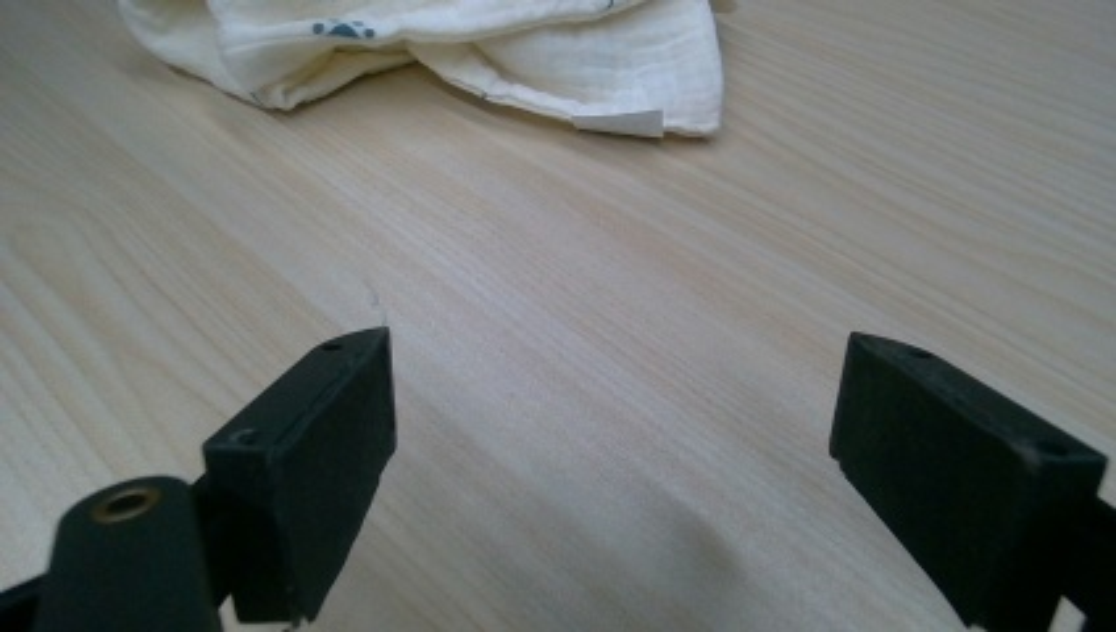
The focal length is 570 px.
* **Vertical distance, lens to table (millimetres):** 127
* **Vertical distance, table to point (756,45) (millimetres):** 0
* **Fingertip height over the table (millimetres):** 29
